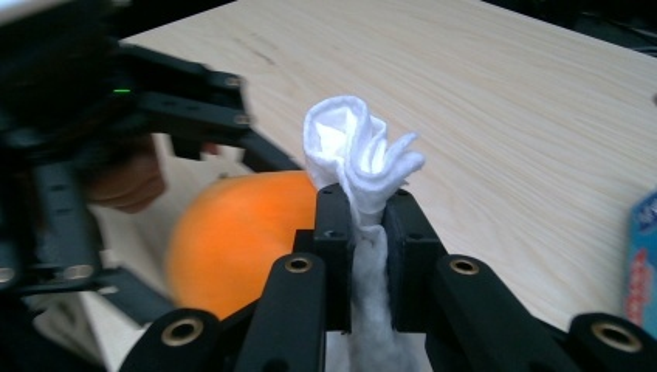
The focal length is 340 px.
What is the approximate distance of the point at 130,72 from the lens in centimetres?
15.2

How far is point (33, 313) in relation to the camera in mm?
320

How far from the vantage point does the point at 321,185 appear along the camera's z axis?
10.8 cm

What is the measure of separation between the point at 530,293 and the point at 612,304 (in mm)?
49

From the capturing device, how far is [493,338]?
0.162 ft

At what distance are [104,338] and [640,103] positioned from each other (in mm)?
506

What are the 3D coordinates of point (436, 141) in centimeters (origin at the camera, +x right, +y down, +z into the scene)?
(10.0, -4.1, 31.1)

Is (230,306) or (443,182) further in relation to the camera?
(443,182)

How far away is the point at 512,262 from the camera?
0.758ft

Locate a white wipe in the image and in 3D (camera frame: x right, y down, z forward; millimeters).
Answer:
[360, 155], at (9, -8, 94)

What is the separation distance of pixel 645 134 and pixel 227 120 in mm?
373

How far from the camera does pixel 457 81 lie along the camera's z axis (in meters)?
0.372

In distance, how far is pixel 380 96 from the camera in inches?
14.11

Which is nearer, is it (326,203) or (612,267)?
(326,203)

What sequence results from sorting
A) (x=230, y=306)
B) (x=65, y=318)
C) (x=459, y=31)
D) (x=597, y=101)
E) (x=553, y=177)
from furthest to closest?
(x=459, y=31) → (x=597, y=101) → (x=65, y=318) → (x=553, y=177) → (x=230, y=306)

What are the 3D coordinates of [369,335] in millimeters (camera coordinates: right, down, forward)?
(10, 36, 81)

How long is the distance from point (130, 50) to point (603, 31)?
7.313ft

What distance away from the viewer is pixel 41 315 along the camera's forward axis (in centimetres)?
31.3
